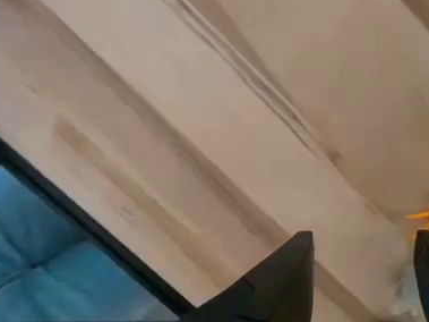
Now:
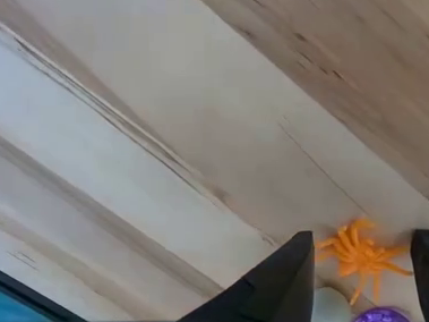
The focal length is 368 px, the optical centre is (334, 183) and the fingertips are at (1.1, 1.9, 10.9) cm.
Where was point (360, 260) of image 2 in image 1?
out of view
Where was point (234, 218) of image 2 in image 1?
[341, 181]
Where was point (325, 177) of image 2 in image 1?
out of view
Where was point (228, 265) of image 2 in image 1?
[326, 230]
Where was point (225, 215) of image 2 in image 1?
[333, 178]
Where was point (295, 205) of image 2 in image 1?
[411, 172]
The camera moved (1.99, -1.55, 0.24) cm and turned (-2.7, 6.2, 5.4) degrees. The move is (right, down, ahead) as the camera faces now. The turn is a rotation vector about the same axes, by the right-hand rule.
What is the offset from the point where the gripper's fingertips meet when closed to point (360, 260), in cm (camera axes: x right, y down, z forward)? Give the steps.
Match in image 1: out of view, so can't triangulate
Depth by eye: about 10.6 cm
Right of the camera = (x - centre x) * depth / focal length = (360 - 334) * 10.6 / 368 = 0.7 cm
Down from the camera = (y - centre y) * depth / focal length = (260 - 183) * 10.6 / 368 = 2.2 cm
From the fingertips = (right, down, depth) - fingertips = (0.7, 2.2, 10.6) - (1.1, 1.9, 10.9) = (-0.4, 0.3, -0.3) cm
Between the fingers? yes
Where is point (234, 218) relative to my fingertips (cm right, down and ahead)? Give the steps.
Match in image 1: (341, 181)
Lens distortion: small
With the camera's turn undone = (341, 181) rotated by (2.7, -6.2, -5.4) degrees = (300, 165)
Disparity in x = 300 - 234 = 66 px
Pixels from centre = 300 - 334 = -34 px
Depth = (focal length * move right - pixels from centre * move ahead) / disparity = (368 * 1.99 - (-34) * 0.24) / 66 = (732.32 - (-8.16)) / 66 = 740.48 / 66 = 11.2 cm
Right of the camera = (x - centre x) * depth / focal length = (234 - 334) * 11.2 / 368 = -3.0 cm
Down from the camera = (y - centre y) * depth / focal length = (218 - 183) * 11.2 / 368 = 1.1 cm
From the fingertips = (right, down, depth) - fingertips = (-3.0, 1.1, 11.2) - (1.1, 1.9, 10.9) = (-4.1, -0.8, 0.3) cm
Between the fingers? maybe
